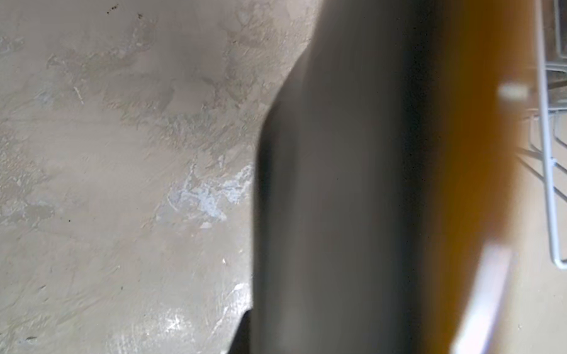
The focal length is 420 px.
Pixel (247, 60) lies at roughly 29.5 cm from the camera.
The camera sees pixel (228, 227) at a depth of 32.5 cm.
The distance from pixel (247, 60) to pixel (12, 22) is 14.8 cm.
Pixel (177, 121) lies at roughly 29.6 cm from the camera.
Pixel (12, 22) has a depth from the camera of 26.1 cm.
